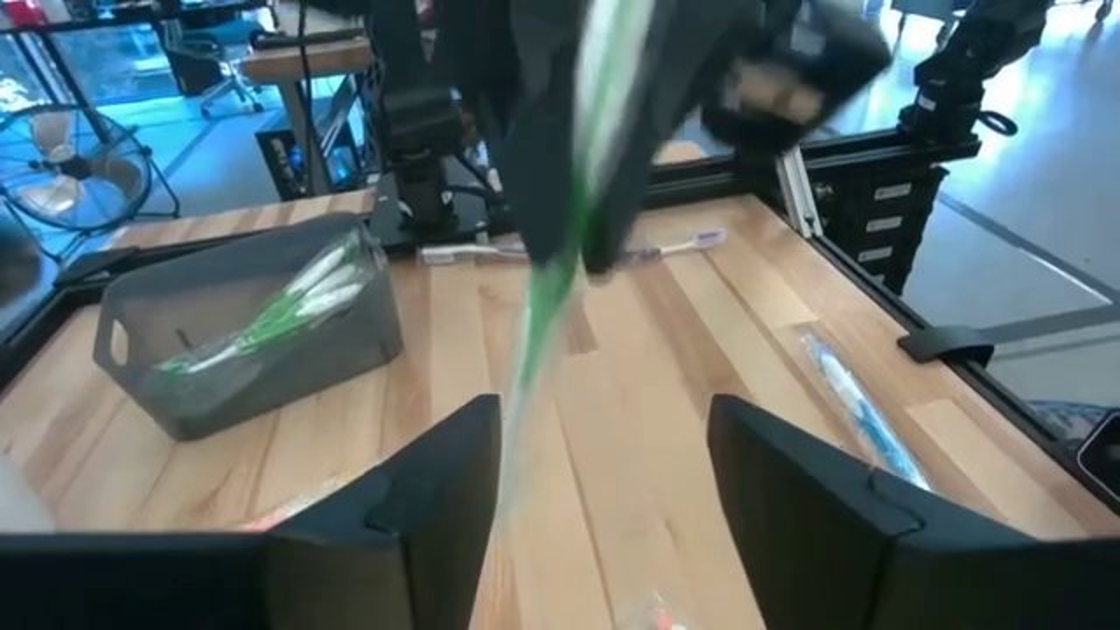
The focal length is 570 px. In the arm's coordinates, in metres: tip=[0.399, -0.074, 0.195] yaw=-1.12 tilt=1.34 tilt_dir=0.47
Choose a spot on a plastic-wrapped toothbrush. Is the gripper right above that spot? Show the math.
Plastic-wrapped toothbrush: pixel (893, 455)
Going straight down, the gripper lands: below the image
Error right in the image ~ 0.164 m
Error up in the image ~ 0.150 m
Image right, in the arm's axes = (cos(yaw), sin(yaw)) = (cos(-1.12), sin(-1.12)) = (0.436, -0.900)
Image up, in the arm's axes = (-sin(yaw), cos(yaw)) = (0.900, 0.436)
Move = error right * image right + error up * image up = 0.164 * (0.436, -0.900) + 0.150 * (0.900, 0.436) = (0.207, -0.082) m
Goal = tip + move = (0.399, -0.074) + (0.207, -0.082) = (0.606, -0.156) m
Length of the move = sqrt(0.207**2 + (-0.082)**2) = 0.223 m
Lined up (within 0.02 m)? 0.223 >= 0.02, so no
